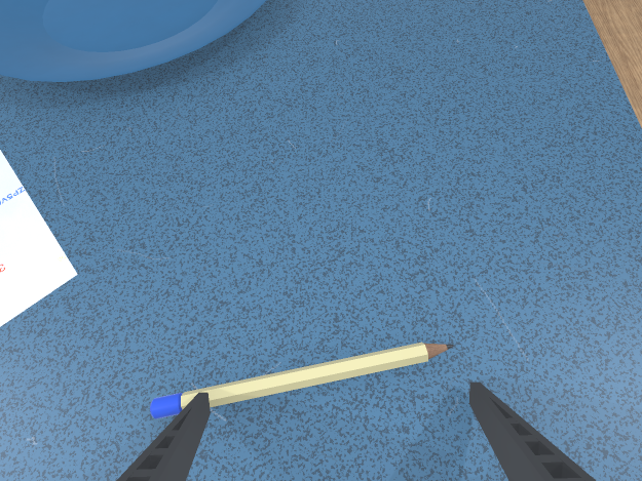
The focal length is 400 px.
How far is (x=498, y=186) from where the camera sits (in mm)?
215

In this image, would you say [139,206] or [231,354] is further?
[139,206]

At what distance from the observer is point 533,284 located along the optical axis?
0.186 m

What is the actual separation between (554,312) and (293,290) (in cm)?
12.0

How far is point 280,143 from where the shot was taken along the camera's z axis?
0.241 meters

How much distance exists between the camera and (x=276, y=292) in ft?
0.633

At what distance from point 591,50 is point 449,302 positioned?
21.2cm

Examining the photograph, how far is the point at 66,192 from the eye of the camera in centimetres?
23.3

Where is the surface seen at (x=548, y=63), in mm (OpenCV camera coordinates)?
(149, -117, 261)

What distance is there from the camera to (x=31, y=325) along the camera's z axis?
193 mm

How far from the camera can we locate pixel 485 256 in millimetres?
195

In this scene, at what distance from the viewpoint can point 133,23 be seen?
0.309 m

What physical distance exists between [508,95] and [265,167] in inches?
6.24

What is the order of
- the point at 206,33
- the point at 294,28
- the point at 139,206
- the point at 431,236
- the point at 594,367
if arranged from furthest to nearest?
the point at 294,28
the point at 206,33
the point at 139,206
the point at 431,236
the point at 594,367

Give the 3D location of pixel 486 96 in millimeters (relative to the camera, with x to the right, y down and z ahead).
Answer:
(104, -90, 249)

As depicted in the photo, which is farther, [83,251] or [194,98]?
[194,98]

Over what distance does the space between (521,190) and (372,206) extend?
0.080m

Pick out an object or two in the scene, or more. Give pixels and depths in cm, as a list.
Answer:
- pencil (300, 377): 16.5 cm
